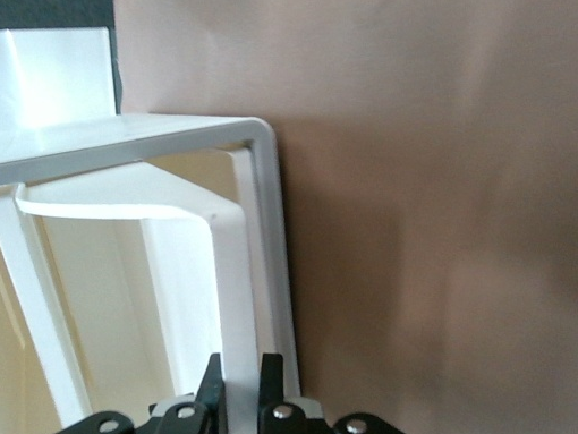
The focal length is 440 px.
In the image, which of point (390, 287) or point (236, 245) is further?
point (390, 287)

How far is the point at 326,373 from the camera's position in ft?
0.960

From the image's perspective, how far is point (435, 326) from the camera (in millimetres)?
197

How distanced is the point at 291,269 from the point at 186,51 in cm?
22.4

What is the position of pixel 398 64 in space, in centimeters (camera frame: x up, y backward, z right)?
(6.3, -18.5, 4.5)

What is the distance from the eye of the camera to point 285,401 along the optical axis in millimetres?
125

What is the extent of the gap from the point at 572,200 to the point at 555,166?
0.012m

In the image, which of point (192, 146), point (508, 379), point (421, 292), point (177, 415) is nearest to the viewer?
point (177, 415)

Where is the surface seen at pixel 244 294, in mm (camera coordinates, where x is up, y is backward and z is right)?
(-23, -133, -14)

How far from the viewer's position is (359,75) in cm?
20.7

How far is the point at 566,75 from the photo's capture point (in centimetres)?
13.1

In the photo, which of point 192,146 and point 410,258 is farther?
point 192,146

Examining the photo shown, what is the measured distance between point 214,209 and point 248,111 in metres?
0.193

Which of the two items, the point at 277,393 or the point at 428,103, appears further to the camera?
the point at 428,103

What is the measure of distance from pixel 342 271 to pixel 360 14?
0.133 meters

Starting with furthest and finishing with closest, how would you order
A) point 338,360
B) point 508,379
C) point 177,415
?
point 338,360, point 508,379, point 177,415

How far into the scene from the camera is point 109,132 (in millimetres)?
291

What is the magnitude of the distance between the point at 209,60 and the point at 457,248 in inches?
10.16

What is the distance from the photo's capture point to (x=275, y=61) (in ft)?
0.879

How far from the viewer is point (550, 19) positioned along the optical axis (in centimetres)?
13.2

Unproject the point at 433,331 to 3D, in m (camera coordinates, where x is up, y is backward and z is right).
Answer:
(-0.052, -0.199, 0.065)

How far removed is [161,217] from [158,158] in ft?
0.360

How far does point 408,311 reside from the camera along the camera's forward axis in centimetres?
21.1
